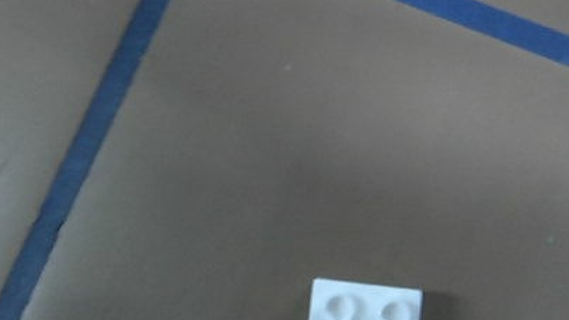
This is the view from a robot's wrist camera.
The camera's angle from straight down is 9°.
